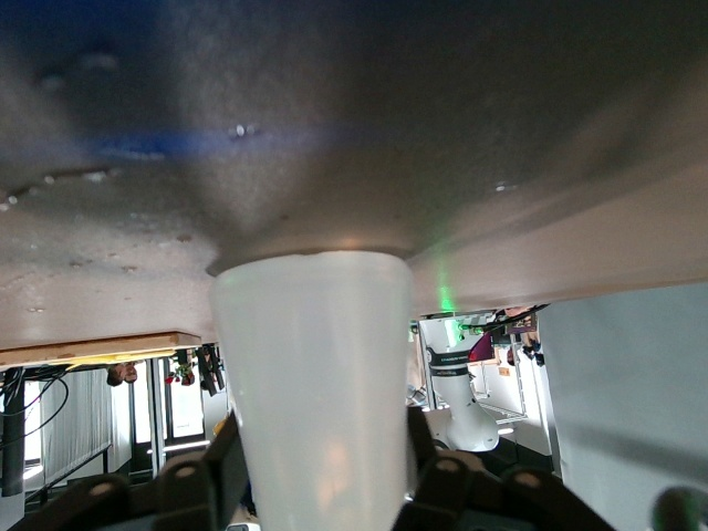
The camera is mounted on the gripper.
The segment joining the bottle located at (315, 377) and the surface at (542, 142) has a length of 79 mm.
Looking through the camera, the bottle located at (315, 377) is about 112 mm away.
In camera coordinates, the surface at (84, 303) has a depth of 168 mm.
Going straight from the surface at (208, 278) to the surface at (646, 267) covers 298 mm.
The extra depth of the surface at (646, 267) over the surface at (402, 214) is 210 mm.
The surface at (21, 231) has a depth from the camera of 75 mm.
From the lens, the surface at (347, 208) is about 80 mm away.
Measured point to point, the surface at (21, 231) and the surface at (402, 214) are 69 mm apart.
